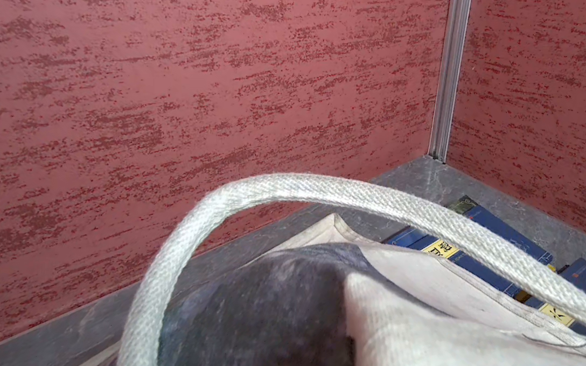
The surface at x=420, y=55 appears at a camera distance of 72.3 cm.
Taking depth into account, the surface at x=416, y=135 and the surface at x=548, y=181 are 29.6 cm apart.
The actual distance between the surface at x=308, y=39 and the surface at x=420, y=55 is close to 29.9 cm.
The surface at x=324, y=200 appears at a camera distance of 13.0 cm.
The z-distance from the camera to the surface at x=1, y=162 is 43.7 cm.
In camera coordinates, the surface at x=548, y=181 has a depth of 67.5 cm.
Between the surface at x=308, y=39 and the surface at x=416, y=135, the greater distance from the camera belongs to the surface at x=416, y=135.
